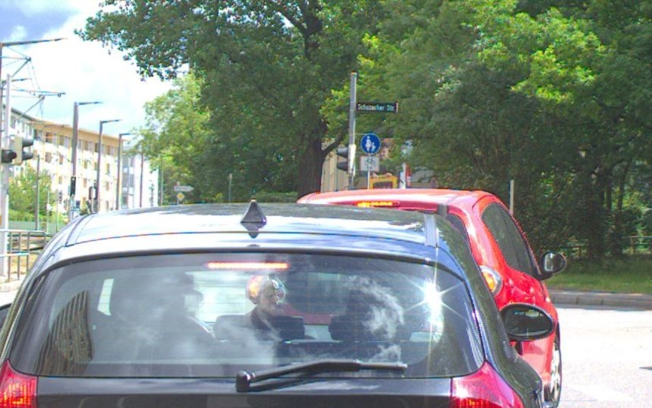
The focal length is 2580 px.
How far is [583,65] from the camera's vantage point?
4880 centimetres

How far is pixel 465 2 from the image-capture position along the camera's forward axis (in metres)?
59.7

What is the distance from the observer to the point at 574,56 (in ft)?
162

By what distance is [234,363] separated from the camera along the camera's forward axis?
22.2 ft

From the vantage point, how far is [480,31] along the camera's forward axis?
5574 centimetres
